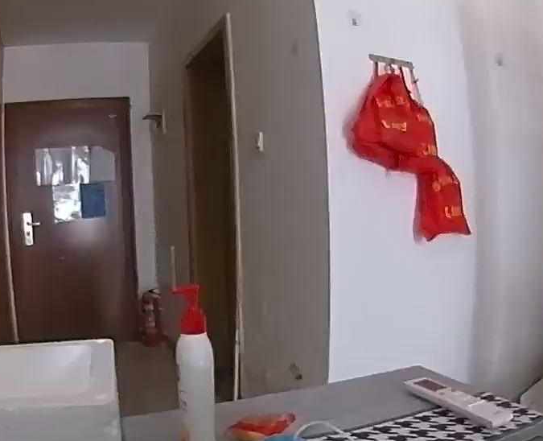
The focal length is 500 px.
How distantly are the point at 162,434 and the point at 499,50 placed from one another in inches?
86.72

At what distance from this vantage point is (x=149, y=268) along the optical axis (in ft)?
13.04

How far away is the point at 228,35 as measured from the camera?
2360 millimetres

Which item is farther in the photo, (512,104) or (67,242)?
(67,242)

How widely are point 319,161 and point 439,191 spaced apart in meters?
0.45

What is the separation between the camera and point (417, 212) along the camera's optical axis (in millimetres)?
1795

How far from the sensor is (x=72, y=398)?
283 millimetres

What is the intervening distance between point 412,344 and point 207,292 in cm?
154.9

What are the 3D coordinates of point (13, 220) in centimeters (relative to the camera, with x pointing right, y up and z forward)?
(-199.2, 6.4, 350.9)

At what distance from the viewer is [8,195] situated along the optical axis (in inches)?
137.70

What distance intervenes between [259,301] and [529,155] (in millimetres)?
1463

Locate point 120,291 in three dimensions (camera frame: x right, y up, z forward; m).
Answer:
(-1.224, -0.565, 3.867)

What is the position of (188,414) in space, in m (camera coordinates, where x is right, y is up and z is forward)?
(-0.087, -0.208, 0.501)

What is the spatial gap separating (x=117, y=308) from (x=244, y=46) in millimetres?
2517

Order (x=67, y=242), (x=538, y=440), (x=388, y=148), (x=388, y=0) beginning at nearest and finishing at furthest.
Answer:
1. (x=538, y=440)
2. (x=388, y=148)
3. (x=388, y=0)
4. (x=67, y=242)

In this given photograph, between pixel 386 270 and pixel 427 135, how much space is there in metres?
0.50

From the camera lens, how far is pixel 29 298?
354.0 centimetres

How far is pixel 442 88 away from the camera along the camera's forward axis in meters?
1.87

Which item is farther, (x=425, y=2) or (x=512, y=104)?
(x=512, y=104)

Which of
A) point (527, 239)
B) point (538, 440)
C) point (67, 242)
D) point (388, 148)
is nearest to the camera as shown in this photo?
point (538, 440)

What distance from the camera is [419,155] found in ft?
5.45

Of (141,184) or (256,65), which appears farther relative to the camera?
(141,184)

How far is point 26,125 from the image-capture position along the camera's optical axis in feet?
11.70
